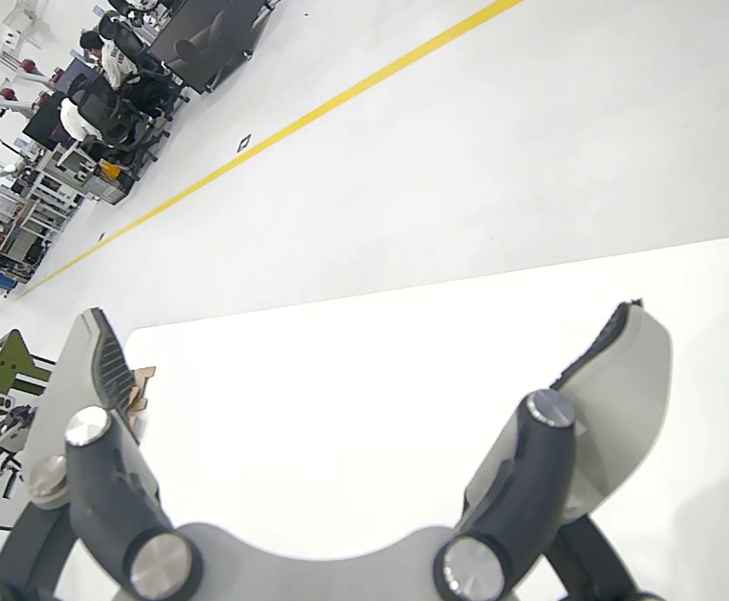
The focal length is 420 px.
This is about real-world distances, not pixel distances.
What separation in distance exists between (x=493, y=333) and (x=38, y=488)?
32.2cm

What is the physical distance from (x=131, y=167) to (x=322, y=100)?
76.42 inches

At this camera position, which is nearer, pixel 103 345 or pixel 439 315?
pixel 103 345

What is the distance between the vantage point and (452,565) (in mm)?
59

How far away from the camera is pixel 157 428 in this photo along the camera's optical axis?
632 mm

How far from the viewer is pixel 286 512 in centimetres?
41.4

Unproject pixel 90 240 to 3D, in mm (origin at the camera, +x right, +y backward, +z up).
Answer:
(-2383, -3429, 520)

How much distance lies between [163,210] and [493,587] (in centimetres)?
305.2

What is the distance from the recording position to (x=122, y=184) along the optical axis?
309.6cm

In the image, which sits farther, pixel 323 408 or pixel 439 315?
pixel 323 408

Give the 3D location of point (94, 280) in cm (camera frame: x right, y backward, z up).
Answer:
(-198.1, -291.3, 14.5)

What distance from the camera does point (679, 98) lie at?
971mm

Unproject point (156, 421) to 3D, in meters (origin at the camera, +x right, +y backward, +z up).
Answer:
(-0.329, -0.643, -0.193)

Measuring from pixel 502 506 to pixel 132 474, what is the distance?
6.4 centimetres

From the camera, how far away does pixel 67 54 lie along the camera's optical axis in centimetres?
496.2

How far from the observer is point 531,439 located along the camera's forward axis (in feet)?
0.24

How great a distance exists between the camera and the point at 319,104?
80.04 inches

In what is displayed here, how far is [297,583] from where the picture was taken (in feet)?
0.19

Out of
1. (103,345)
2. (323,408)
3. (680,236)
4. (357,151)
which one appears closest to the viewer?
(103,345)

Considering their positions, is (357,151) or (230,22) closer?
(357,151)

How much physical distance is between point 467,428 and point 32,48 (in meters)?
7.20

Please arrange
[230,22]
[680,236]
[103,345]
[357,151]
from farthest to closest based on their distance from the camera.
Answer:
[230,22]
[357,151]
[680,236]
[103,345]

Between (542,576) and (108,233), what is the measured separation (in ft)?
12.24
